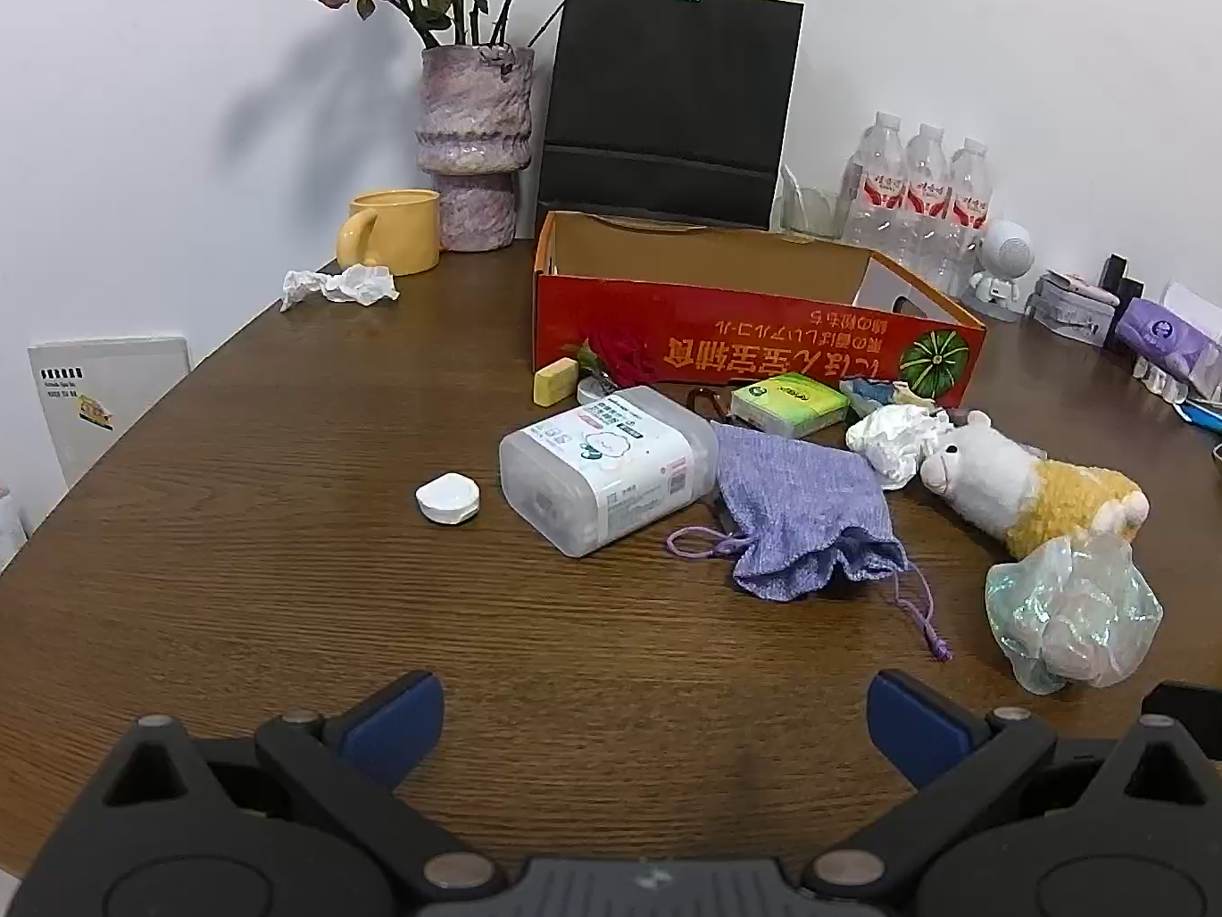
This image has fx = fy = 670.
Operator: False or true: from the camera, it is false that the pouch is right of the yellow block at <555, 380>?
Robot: False
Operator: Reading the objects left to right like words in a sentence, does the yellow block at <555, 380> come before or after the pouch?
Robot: Before
